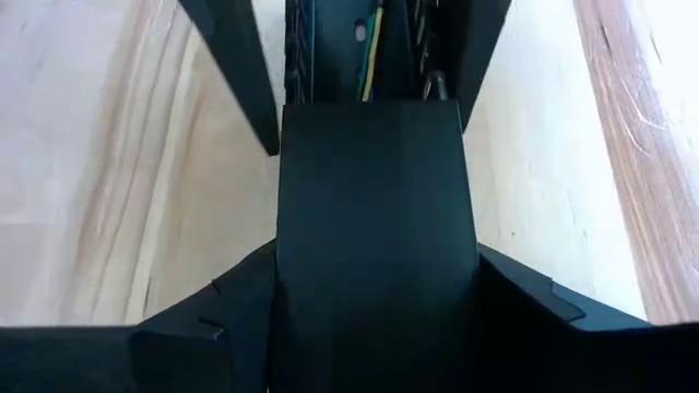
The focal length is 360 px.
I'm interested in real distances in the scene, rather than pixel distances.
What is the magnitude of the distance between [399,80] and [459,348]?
0.265ft

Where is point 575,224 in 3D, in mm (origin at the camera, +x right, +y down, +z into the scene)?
(83, 10, 129)

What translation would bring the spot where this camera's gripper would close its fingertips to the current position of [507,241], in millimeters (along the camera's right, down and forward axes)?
(48, -2, 21)

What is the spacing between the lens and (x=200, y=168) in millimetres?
149

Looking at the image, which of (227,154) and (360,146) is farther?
(227,154)

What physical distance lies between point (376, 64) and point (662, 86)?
0.395 feet

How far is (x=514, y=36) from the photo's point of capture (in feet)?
0.508

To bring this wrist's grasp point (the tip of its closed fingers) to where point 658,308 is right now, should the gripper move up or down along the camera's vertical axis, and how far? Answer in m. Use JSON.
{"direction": "down", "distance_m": 0.019}

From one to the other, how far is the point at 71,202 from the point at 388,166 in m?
0.142

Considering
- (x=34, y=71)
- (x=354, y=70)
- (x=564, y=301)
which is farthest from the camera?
(x=34, y=71)

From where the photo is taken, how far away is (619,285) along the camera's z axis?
122 millimetres

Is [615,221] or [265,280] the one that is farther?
[615,221]

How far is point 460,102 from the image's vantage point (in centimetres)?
10.7

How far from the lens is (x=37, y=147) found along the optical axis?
6.29 inches

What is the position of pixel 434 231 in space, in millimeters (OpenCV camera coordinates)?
(21, 8, 86)

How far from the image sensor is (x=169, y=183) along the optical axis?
0.148 m

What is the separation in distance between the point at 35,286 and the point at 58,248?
0.016 metres

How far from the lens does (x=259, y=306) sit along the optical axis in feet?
0.238

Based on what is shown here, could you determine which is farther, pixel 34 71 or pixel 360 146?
pixel 34 71

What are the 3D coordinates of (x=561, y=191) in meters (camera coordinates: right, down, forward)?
(0.081, -0.002, 0.133)

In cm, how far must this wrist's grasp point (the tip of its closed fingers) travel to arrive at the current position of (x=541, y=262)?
6.1

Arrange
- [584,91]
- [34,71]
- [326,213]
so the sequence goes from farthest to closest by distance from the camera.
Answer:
1. [34,71]
2. [584,91]
3. [326,213]

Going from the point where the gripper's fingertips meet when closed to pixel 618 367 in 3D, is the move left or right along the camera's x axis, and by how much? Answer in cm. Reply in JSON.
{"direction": "right", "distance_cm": 2.7}

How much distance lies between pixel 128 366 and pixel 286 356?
4.7cm

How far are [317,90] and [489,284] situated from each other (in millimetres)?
76

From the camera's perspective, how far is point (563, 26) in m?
0.154

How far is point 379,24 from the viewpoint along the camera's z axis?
0.118 m
